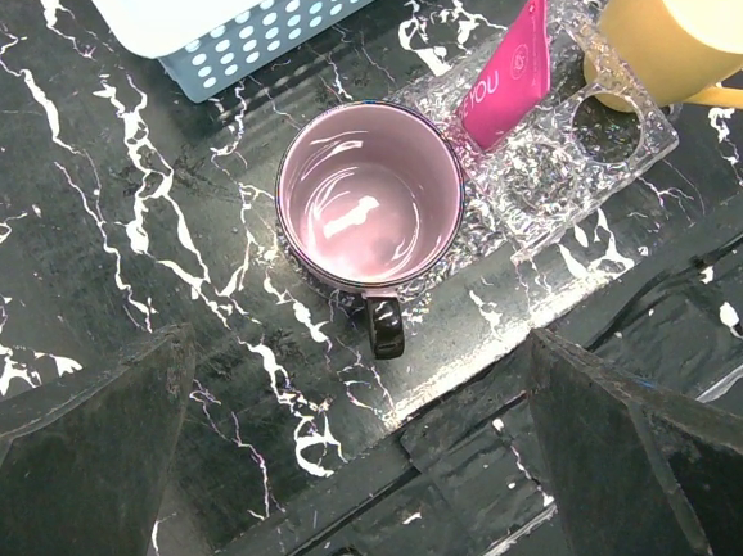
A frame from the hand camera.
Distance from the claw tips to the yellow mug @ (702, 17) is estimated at 10 inches.
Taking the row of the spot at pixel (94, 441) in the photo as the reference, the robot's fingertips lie above it.
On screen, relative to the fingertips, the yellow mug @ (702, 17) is higher.
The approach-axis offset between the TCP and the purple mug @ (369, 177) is 7 inches.
